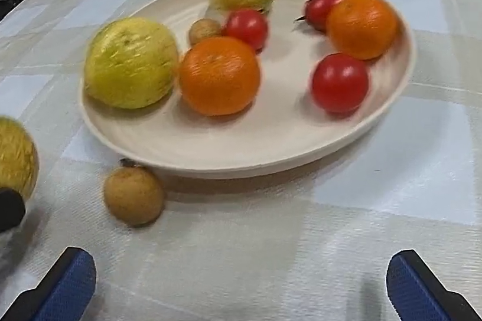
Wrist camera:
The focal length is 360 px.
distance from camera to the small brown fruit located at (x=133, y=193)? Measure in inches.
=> 5.8
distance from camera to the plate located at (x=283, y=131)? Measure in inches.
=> 7.1
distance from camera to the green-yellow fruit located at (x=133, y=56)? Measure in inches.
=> 6.9
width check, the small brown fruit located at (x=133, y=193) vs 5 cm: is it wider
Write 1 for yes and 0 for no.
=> 0
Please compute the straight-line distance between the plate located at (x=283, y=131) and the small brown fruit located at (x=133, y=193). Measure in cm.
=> 7.9
